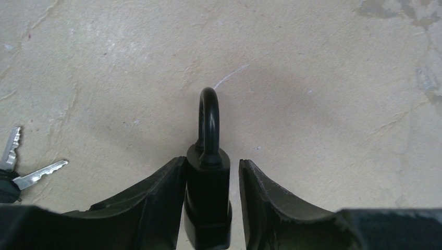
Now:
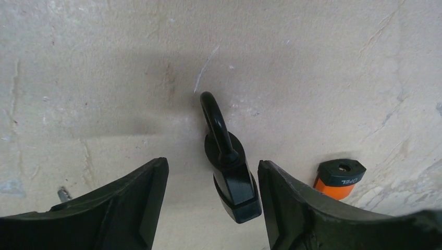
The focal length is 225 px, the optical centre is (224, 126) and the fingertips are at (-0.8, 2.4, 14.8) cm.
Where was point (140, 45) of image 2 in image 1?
[183, 28]
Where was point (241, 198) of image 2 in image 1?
[209, 213]
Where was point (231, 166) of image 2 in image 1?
[210, 169]
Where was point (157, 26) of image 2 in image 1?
[205, 21]
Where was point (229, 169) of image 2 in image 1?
[207, 170]
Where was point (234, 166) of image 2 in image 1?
[214, 170]
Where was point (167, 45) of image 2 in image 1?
[205, 40]
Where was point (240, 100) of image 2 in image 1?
[246, 125]
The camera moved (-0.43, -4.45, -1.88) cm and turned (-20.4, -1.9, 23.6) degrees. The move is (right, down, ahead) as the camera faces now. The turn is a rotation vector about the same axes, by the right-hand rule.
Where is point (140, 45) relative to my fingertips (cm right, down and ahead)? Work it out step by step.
In image 1: (183, 28)
Lens distortion: small
Without the rotation = (183, 28) rotated by (20.4, 1.9, -23.6) degrees = (119, -53)
Shift in y = -53 - 45 = -98 px
Pixels from centre = -53 - 126 = -179 px
Depth = (focal length · move down - pixels from centre · move ahead) / shift = (225 · (-4.45) - (-179) · (-1.88)) / (-98) = (-1001.25 - 336.52) / (-98) = -1337.77 / (-98) = 13.7 cm
Right of the camera = (x - centre x) · depth / focal length = (140 - 224) · 13.7 / 225 = -5.1 cm
Down from the camera = (y - centre y) · depth / focal length = (45 - 126) · 13.7 / 225 = -4.9 cm
Offset = (right, down, depth) - fingertips = (-5.1, -4.9, 13.7) - (-0.8, 2.4, 14.8) = (-4.3, -7.3, -1.1) cm
Is that point where the fingertips would close? no
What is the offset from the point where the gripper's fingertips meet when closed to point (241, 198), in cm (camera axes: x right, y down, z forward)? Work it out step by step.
In image 1: (209, 213)
Lens distortion: small
Without the rotation = (209, 213) rotated by (20.4, 1.9, -23.6) degrees = (235, 128)
Shift in y = 128 - 198 = -70 px
Pixels from centre = 128 - 126 = 2 px
Depth = (focal length · move down - pixels from centre · move ahead) / shift = (225 · (-4.45) - 2 · (-1.88)) / (-70) = (-1001.25 - (-3.76)) / (-70) = -997.49 / (-70) = 14.2 cm
Right of the camera = (x - centre x) · depth / focal length = (241 - 224) · 14.2 / 225 = 1.1 cm
Down from the camera = (y - centre y) · depth / focal length = (198 - 126) · 14.2 / 225 = 4.5 cm
Offset = (right, down, depth) - fingertips = (1.1, 4.5, 14.2) - (-0.8, 2.4, 14.8) = (1.9, 2.1, -0.6) cm
Is that point where the fingertips would close? yes
